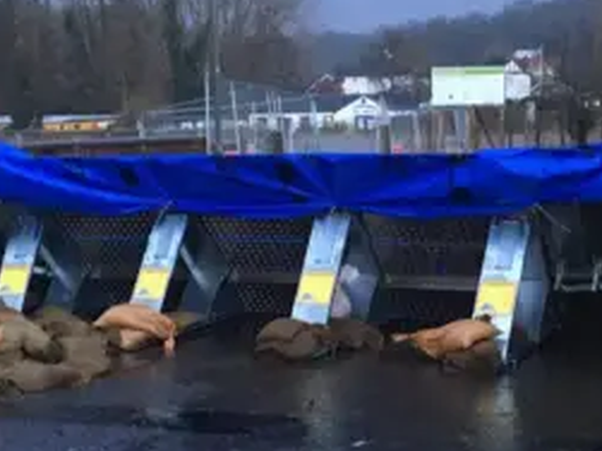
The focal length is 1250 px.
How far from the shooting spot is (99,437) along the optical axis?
288 inches

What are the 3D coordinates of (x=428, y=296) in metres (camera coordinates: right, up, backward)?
(1.10, -0.61, -10.75)

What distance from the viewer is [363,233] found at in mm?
10343

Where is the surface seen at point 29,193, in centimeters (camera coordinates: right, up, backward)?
(-234, 28, -1090)

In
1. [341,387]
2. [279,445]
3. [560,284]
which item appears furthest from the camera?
[560,284]

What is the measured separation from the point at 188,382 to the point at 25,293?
9.22 feet

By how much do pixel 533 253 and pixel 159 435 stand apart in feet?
12.0

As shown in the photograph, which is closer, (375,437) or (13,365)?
(375,437)

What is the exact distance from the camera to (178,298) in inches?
445

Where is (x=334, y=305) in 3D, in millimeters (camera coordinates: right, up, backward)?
(270, -644, -10008)

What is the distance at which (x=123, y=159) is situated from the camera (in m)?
10.8

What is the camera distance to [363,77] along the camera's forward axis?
180 ft

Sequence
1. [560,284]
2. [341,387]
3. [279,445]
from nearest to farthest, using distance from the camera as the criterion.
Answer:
[279,445]
[341,387]
[560,284]

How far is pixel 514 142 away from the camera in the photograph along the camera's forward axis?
25.8 metres

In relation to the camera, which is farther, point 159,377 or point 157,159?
point 157,159

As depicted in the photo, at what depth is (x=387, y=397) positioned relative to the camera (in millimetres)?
8191

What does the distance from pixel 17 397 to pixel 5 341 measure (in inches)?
33.3

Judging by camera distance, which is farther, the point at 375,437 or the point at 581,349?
the point at 581,349

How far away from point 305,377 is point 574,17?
148ft

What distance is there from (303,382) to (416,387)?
813 millimetres

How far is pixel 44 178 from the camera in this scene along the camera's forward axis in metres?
10.9

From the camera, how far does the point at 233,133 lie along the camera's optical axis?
23.1 m

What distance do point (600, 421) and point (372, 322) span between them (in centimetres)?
334
